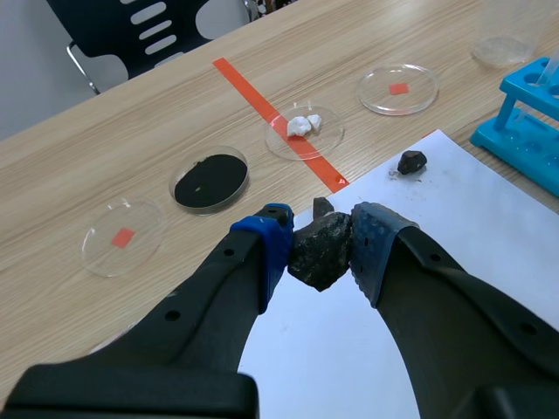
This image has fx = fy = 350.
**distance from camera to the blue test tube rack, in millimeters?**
313 millimeters.

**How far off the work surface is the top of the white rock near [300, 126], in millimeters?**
15 millimeters.

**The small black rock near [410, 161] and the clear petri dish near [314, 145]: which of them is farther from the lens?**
The clear petri dish.

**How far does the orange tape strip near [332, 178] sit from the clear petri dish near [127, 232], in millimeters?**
223 millimeters.

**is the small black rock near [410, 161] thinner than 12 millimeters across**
No.

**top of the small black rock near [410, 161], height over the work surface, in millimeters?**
21 millimeters.

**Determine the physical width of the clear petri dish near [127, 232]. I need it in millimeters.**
92 millimeters.

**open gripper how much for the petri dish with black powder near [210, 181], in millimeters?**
88 millimeters.

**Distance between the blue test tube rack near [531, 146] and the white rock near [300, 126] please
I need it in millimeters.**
227 millimeters.

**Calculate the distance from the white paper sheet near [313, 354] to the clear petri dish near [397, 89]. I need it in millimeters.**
324 millimeters.

